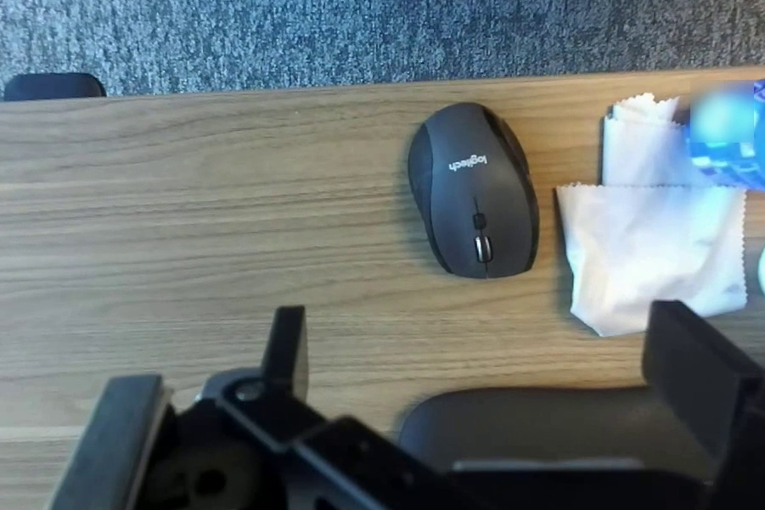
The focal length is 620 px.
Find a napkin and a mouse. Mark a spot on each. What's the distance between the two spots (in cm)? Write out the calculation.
Napkin: at (655, 246), depth ~ 36.8 cm
Mouse: at (473, 194), depth ~ 34.3 cm
Difference in the image plane ~ 11.5 cm
Depth difference = 36.8 - 34.3 = 2.5 cm
Distance = sqrt(difference in the image plane**2 + depth difference**2) = sqrt(11.5**2 + 2.5**2) = 11.8 cm
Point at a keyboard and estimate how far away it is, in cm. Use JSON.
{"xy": [545, 422], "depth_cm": 39.2}
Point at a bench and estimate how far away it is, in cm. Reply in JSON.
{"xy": [104, 255], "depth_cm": 41.1}
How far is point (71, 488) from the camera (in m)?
0.090
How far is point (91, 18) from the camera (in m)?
1.087
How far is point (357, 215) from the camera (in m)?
0.392
